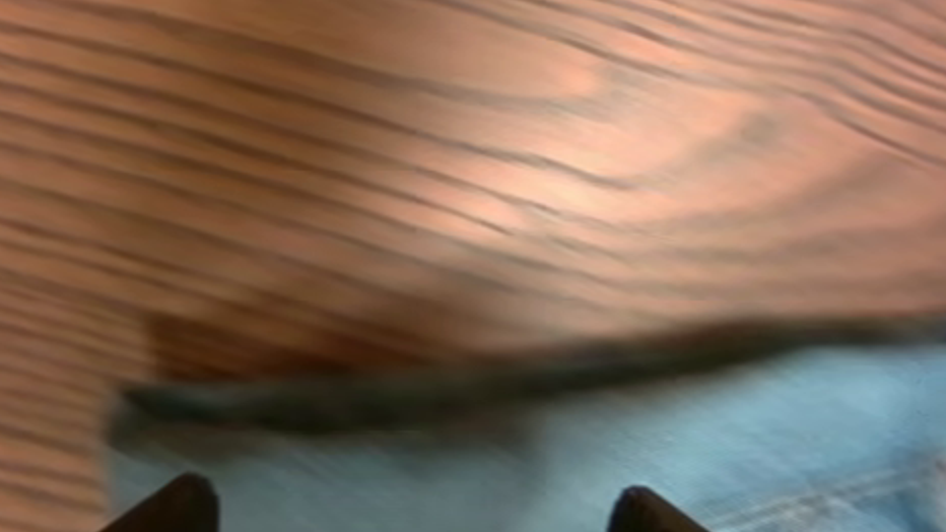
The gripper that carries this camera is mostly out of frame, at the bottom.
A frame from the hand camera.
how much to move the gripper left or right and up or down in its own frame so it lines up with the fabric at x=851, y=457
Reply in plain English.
Move 4.3 in right and 1.6 in down.

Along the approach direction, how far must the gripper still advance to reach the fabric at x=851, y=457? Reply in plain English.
About 2.2 in along the axis.

